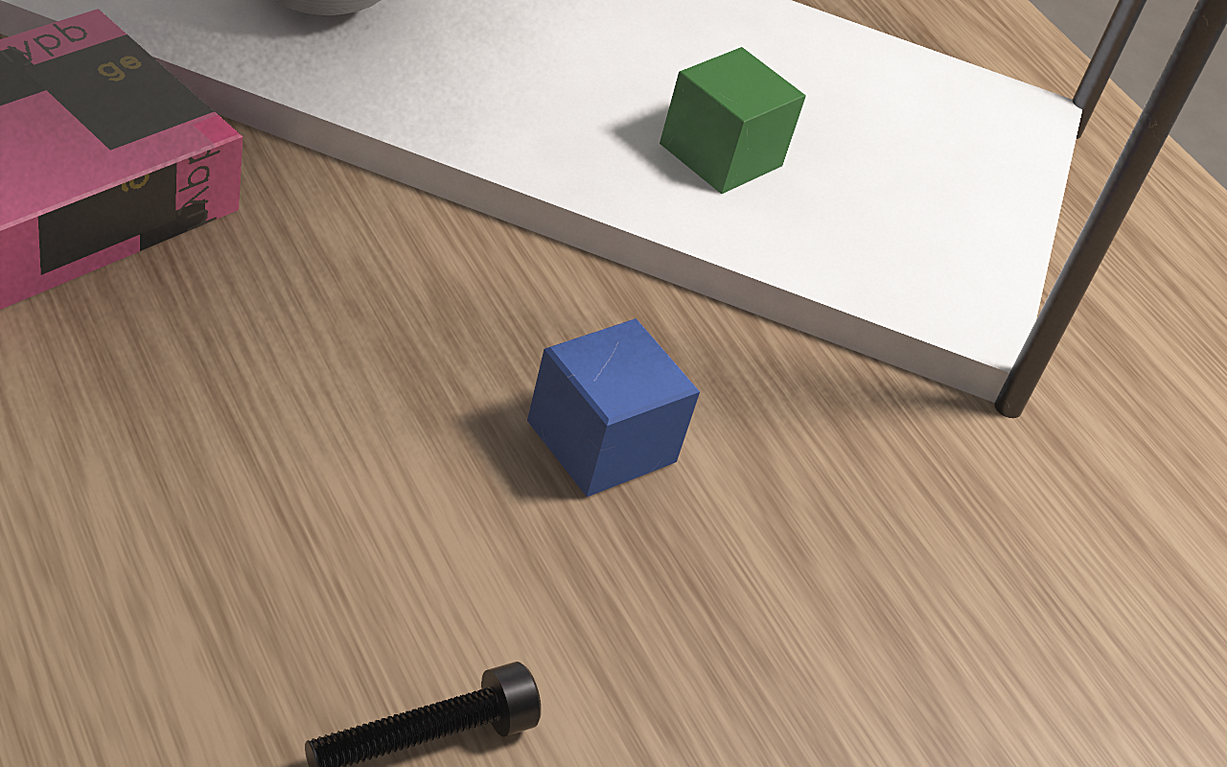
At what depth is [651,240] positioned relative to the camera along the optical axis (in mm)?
498

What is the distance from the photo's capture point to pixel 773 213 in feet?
1.700

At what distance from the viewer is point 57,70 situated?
47.4cm

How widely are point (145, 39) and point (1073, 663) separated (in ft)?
1.054

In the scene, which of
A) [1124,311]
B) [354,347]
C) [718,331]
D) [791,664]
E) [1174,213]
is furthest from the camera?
[1174,213]

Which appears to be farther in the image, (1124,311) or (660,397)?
(1124,311)

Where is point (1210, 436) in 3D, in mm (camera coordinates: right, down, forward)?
(175, 16, 505)

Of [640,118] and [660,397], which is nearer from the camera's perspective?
[660,397]

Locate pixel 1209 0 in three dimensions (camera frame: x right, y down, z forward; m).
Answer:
(0.138, -0.088, 0.397)

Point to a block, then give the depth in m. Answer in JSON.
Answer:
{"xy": [731, 119], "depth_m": 0.503}

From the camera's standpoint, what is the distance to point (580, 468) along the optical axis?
437 mm

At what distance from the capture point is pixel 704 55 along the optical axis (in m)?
0.571

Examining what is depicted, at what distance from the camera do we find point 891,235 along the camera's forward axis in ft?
1.712

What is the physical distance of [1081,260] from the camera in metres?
0.452

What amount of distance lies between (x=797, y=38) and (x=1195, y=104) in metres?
1.936

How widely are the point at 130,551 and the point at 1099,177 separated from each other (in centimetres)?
35.3

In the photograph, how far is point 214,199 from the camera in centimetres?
47.9

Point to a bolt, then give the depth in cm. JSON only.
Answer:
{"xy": [492, 704], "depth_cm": 37.8}

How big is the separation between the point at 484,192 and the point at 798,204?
0.096 meters
